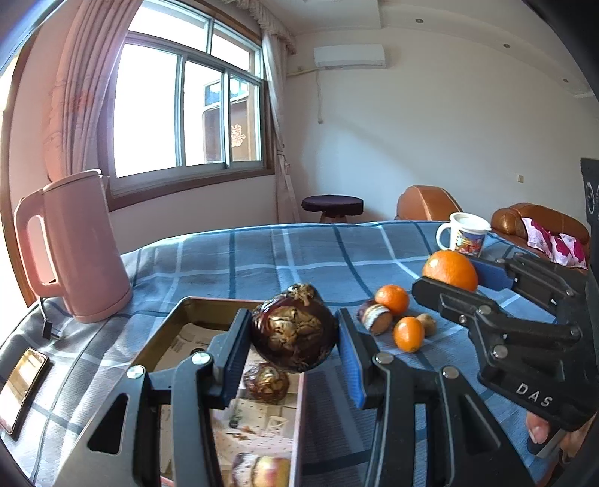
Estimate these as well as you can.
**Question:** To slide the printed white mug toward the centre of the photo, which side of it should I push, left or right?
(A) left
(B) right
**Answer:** B

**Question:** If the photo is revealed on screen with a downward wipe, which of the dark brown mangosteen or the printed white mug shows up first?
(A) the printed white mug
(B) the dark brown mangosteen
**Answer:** A

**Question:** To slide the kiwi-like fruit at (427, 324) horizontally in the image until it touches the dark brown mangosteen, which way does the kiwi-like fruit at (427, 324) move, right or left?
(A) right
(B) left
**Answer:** B

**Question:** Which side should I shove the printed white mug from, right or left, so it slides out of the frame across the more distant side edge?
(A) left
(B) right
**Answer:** B

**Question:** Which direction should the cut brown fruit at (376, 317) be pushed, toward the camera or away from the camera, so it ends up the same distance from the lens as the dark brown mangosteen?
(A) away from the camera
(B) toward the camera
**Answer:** B

